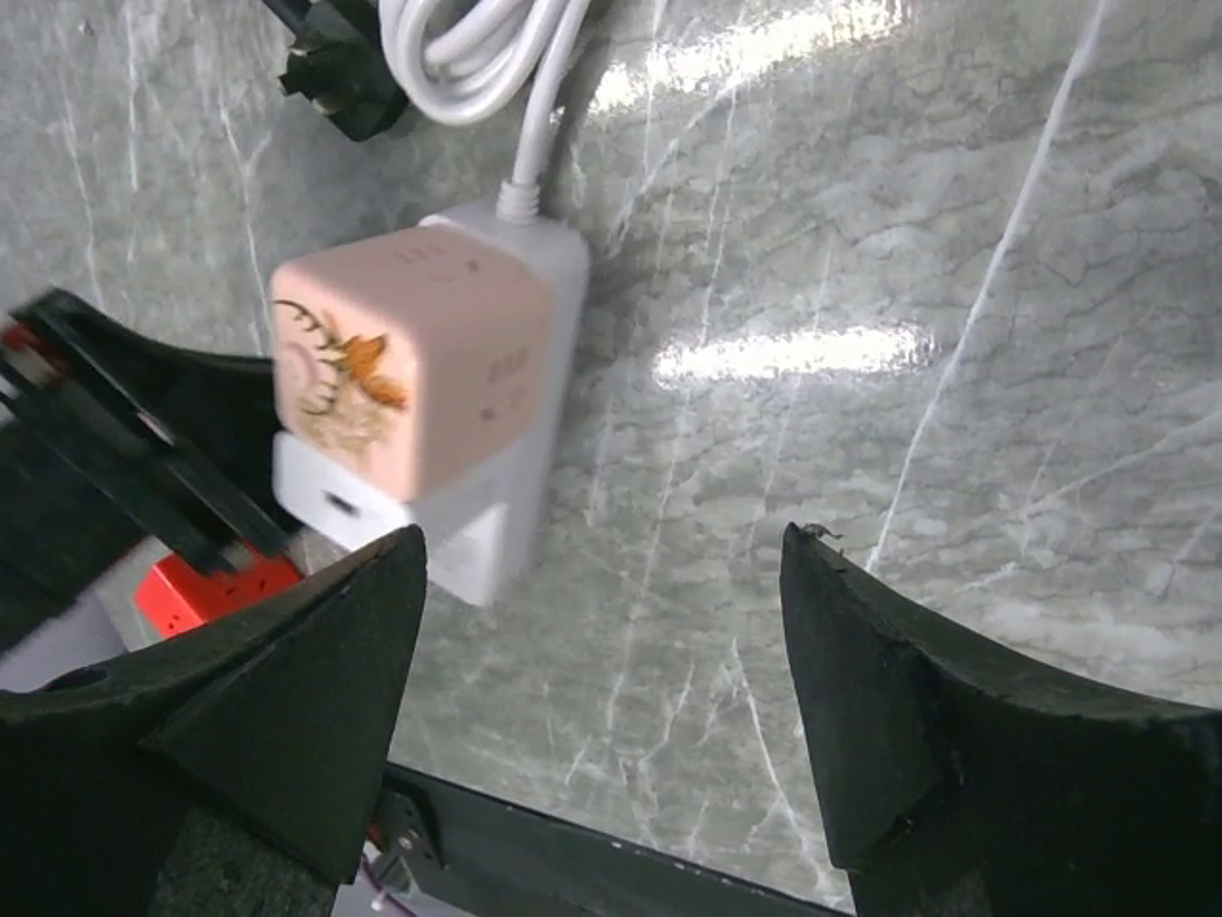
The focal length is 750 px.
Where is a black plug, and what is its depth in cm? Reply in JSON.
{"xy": [337, 67], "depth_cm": 23.9}
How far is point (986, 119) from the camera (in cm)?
18.1
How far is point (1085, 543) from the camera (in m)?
0.214
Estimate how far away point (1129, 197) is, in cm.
17.5
